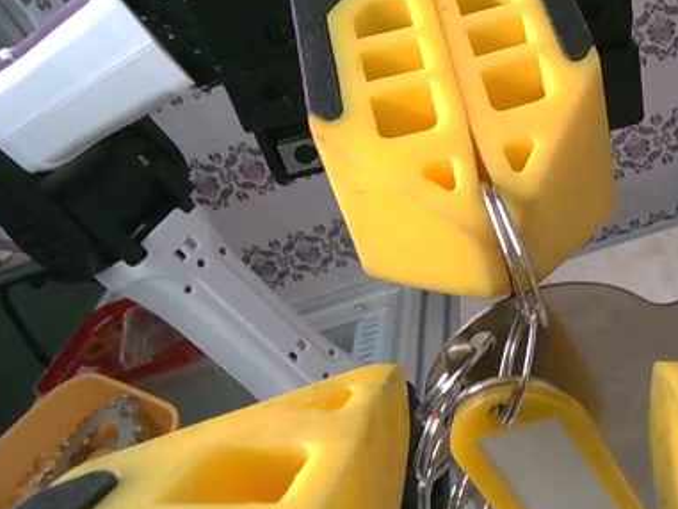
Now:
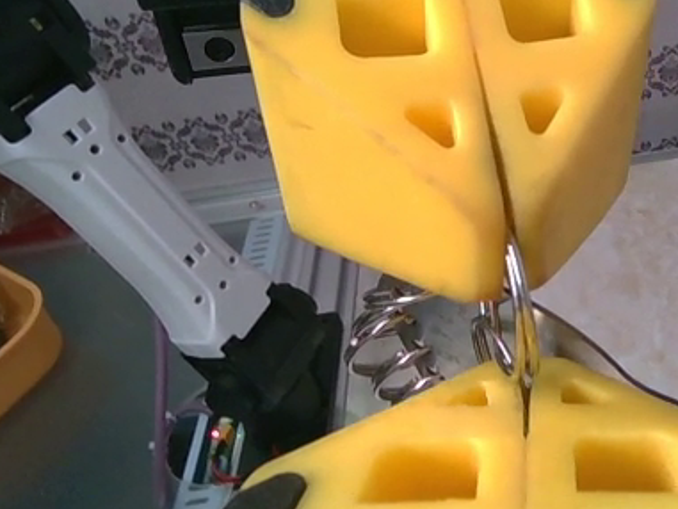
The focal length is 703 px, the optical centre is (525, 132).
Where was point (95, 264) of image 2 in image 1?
[223, 381]
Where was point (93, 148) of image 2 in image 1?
[200, 262]
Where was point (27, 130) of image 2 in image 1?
[144, 253]
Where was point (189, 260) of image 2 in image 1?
[293, 356]
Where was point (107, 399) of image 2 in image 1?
hidden
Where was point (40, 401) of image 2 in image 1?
out of view
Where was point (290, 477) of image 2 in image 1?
on the gripper
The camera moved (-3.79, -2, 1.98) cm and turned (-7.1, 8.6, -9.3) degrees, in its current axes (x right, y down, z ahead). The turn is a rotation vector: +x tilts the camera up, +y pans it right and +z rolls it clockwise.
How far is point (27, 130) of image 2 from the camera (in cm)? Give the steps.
Same point in image 1: (144, 253)
Lens distortion: too large to triangulate
Estimated depth ≈ 38.1 cm
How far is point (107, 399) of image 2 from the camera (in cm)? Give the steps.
Same point in image 1: hidden, so can't triangulate
Estimated depth ≈ 62.0 cm
